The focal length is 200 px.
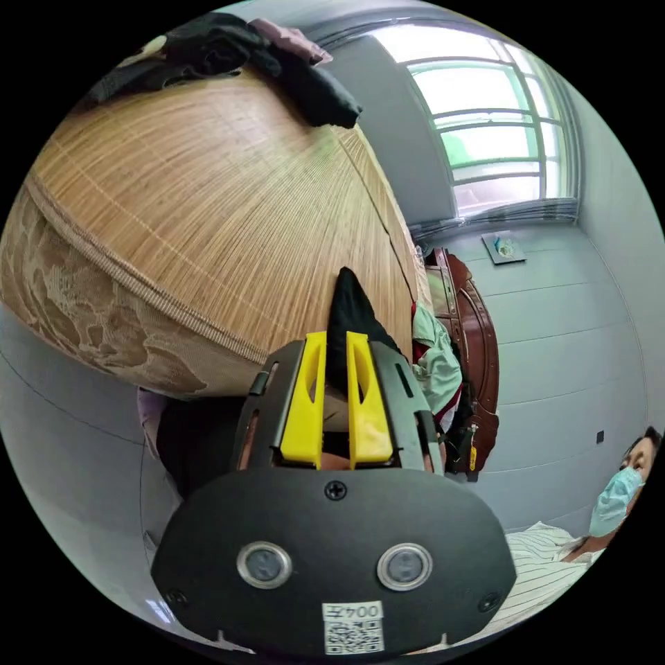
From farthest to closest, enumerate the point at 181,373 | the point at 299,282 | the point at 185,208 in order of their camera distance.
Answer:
the point at 299,282
the point at 181,373
the point at 185,208

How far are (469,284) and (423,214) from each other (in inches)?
37.97

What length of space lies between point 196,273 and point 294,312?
0.113 meters

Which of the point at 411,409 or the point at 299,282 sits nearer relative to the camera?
the point at 411,409

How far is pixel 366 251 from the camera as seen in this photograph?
47.5cm

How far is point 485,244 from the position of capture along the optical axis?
68.03 inches

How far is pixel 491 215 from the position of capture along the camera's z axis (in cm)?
157.0

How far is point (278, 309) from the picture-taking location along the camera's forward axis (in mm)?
195

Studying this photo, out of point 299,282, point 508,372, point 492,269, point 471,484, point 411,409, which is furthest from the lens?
point 492,269

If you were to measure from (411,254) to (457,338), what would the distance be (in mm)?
764

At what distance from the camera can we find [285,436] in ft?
0.211

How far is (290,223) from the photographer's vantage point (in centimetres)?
22.5

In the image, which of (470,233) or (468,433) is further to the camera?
(470,233)

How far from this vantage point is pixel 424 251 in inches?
73.39

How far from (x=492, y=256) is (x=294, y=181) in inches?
92.60

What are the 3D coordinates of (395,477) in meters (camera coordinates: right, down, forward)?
(0.018, 0.041, 0.048)

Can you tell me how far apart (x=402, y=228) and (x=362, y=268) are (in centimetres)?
114.9

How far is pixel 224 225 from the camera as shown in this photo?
0.469ft

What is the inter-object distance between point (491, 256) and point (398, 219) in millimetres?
1363

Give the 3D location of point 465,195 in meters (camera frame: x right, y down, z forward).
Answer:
(1.554, -1.680, 1.619)

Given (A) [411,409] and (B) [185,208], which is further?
(B) [185,208]

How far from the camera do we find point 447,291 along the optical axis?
1.615 meters

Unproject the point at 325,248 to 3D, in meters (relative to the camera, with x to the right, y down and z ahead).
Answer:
(-0.014, -0.143, 0.293)
